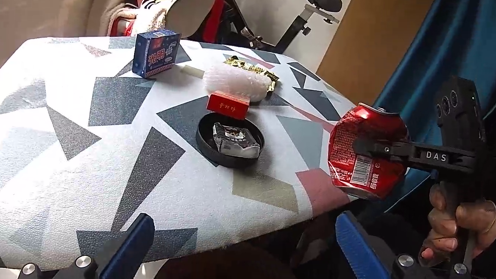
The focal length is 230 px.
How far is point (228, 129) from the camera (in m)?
0.30
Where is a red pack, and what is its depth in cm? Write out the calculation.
Position in the image: (227, 105)
Edge pixels: (208, 100), (247, 111)
Apparent span = √((247 - 208)² + (111 - 100)²) = 41 px
Physical span ≈ 5.7 cm
Distance = focal length × physical span / apparent span = 230 × 5.7 / 41 = 32.0 cm
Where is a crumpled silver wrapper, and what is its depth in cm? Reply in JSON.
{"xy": [236, 141], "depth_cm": 28.5}
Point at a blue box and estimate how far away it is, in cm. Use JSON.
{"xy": [156, 52], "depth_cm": 36.9}
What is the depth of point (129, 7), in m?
0.86
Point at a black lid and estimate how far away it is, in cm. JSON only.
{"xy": [204, 139], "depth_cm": 29.6}
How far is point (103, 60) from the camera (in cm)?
38.8
